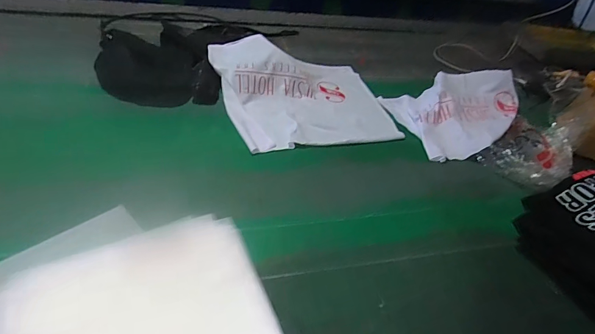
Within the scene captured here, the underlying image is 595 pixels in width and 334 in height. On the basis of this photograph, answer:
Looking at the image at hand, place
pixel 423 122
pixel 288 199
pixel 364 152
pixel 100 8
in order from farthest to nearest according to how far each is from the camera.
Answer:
pixel 100 8 > pixel 423 122 > pixel 364 152 > pixel 288 199

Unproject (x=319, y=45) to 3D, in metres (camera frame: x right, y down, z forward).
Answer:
(0.064, -0.360, 1.118)

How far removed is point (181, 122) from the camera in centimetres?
73.0

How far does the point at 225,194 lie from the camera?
2.028 ft

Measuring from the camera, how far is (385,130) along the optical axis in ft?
2.64

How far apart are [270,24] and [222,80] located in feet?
1.63

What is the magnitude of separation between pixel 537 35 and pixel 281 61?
92.3 centimetres

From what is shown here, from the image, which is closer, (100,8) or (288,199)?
(288,199)

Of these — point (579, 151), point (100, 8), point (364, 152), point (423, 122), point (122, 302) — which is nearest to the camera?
point (122, 302)

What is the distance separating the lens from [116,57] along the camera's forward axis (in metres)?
0.80

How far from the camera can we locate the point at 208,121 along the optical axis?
74.6 centimetres

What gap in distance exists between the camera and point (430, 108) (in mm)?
822

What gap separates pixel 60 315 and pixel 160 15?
3.080ft

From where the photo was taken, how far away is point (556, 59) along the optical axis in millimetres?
1183

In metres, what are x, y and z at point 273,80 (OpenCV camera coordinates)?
(-0.053, -0.193, 0.838)

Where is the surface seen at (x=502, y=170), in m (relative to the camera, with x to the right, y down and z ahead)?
(0.401, 0.008, 0.740)

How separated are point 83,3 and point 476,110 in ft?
3.69

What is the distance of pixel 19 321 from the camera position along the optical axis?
1.325ft

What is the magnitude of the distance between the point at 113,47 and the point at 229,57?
0.25 m

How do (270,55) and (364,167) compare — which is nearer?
(364,167)

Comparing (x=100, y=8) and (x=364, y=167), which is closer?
(x=364, y=167)

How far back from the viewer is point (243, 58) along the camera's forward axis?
82.9cm

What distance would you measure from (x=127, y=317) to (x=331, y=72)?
0.75 meters
